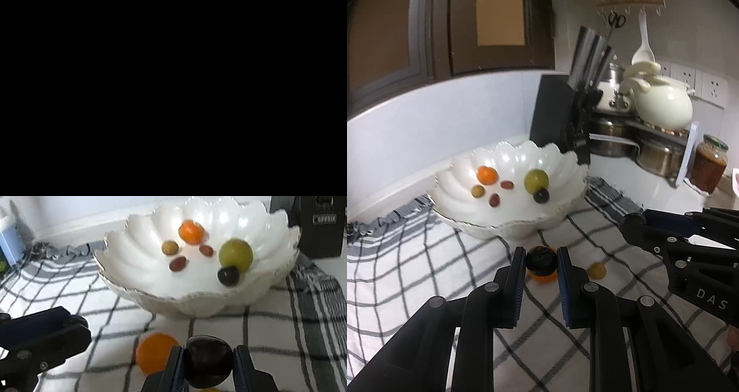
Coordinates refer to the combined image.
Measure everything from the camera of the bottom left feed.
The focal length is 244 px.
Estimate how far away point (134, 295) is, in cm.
24.0
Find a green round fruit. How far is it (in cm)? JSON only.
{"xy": [236, 252], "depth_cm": 32.6}
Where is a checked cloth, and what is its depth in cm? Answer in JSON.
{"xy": [315, 331], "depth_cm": 25.7}
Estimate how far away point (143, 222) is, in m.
0.41
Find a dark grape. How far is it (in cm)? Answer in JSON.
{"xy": [229, 275], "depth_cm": 31.3}
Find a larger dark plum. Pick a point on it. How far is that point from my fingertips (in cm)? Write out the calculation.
Where the fingertips would meet: at (210, 353), depth ≈ 12.9 cm
Larger dark plum: at (207, 362), depth ≈ 11.6 cm
Forward = object depth - fingertip depth = 11.6 - 12.9 = -1.3 cm
Right of the fingertips ≈ -0.2 cm
Down from the fingertips ≈ 0.0 cm
Total distance = √(forward² + right² + down²) = √((-1.3)² + (-0.2)² + 0.0²) = 1.3 cm
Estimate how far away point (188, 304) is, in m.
0.23
